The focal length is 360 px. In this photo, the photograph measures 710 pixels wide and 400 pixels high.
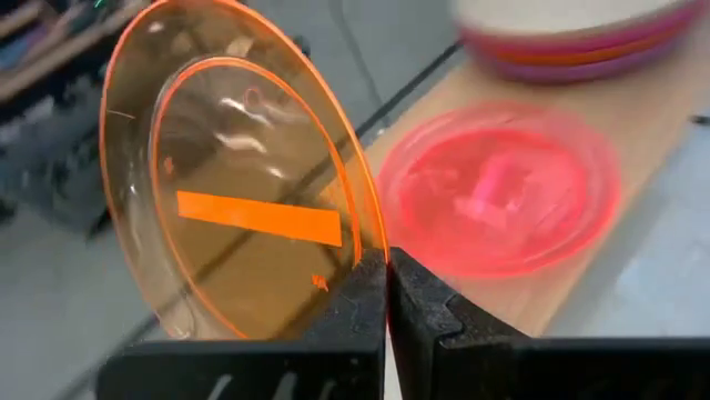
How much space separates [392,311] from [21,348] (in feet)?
7.930

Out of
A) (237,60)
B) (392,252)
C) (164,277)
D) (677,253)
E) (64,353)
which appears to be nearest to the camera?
(392,252)

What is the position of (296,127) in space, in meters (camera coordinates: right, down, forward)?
(-0.023, -0.028, 0.133)

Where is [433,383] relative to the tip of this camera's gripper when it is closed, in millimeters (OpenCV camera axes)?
(4, 14, -45)

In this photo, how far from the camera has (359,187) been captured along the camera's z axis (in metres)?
0.125

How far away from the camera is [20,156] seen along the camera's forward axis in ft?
6.264

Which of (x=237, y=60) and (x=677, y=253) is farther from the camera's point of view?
(x=677, y=253)

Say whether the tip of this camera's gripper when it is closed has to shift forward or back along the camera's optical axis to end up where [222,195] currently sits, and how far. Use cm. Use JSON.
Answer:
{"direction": "forward", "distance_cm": 4.5}

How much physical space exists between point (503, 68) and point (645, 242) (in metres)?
0.182

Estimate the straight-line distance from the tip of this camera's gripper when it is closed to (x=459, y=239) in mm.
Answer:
158

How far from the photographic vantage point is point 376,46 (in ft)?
7.824

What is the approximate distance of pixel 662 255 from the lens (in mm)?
212

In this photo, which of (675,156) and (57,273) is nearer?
(675,156)

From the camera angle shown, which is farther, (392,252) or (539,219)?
(539,219)

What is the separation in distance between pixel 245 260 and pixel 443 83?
10.67 inches

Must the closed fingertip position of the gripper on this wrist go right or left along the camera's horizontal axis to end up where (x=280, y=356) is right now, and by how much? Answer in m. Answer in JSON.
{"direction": "left", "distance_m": 0.017}

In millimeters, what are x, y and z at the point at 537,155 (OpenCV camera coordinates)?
(138, -37, 274)

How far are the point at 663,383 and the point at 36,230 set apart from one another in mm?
3211

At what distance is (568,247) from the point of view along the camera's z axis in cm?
22.6

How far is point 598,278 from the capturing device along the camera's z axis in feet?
0.710

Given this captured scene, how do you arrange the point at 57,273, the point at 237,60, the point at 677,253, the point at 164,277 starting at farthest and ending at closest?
the point at 57,273 → the point at 677,253 → the point at 164,277 → the point at 237,60

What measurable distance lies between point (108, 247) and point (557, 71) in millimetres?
2373

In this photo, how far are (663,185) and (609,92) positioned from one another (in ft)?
0.280

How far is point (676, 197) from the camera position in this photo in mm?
230

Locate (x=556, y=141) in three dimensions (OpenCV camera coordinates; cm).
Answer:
(15.2, -4.7, 27.3)

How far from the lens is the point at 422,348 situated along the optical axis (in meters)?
0.070

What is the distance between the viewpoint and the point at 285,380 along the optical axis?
3.5 cm
